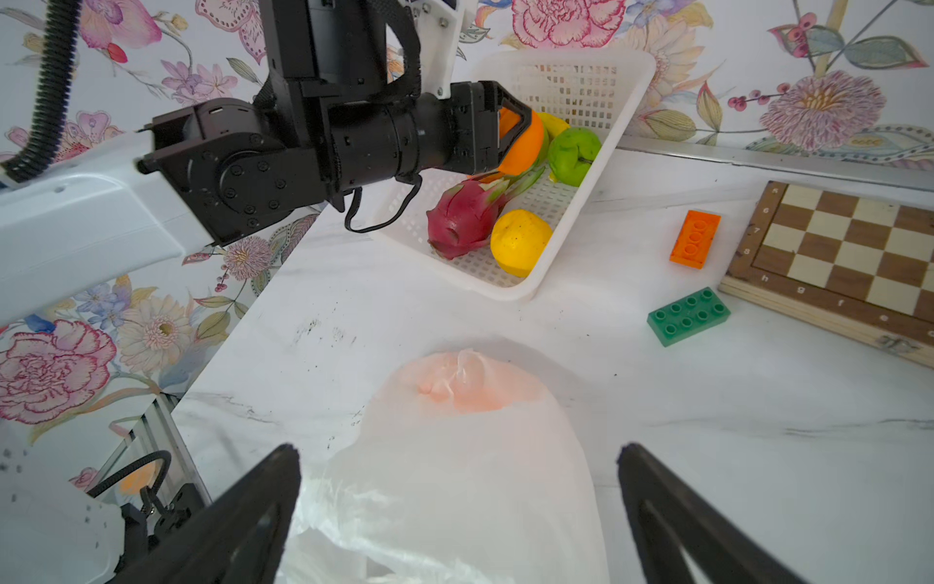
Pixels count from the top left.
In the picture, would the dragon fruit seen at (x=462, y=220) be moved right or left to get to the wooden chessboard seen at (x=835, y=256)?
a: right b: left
a
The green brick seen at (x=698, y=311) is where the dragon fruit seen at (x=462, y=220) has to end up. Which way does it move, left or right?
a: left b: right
b
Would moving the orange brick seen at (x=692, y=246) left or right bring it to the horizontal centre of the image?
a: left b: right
a
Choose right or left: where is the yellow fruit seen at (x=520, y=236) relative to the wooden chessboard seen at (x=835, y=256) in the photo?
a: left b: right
a
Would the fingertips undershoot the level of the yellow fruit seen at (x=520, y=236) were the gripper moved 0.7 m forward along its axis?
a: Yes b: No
b
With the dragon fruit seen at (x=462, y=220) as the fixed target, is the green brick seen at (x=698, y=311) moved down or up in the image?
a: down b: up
b
